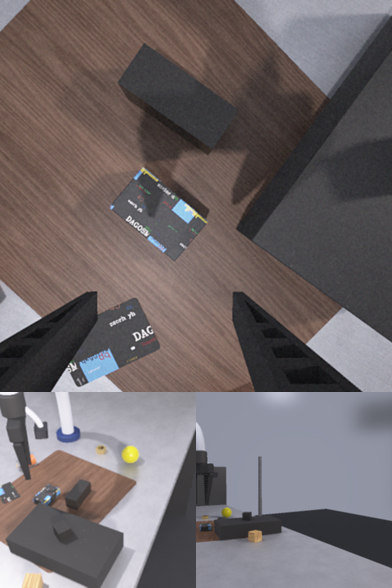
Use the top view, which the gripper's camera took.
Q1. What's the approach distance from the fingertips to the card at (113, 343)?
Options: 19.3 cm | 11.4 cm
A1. 11.4 cm

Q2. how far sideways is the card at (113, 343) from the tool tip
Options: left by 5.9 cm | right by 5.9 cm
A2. left by 5.9 cm

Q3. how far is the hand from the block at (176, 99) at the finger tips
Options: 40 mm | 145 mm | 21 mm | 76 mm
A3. 145 mm

